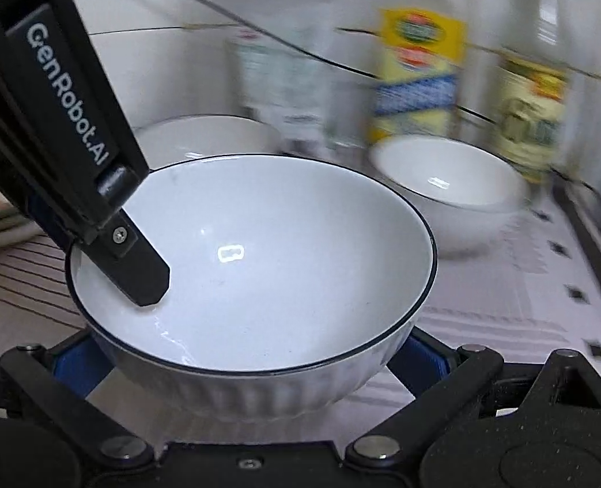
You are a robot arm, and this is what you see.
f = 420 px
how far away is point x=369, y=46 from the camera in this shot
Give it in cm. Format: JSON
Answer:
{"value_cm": 40}
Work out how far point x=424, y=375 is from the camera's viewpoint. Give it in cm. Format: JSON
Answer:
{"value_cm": 11}
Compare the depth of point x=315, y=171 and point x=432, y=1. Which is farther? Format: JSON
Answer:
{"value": "point x=432, y=1"}
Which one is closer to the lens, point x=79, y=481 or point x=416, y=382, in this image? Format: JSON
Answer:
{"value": "point x=79, y=481"}
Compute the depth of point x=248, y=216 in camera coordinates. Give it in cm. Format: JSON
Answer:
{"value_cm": 17}
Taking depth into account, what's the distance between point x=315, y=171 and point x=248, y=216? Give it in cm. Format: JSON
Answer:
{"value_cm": 3}
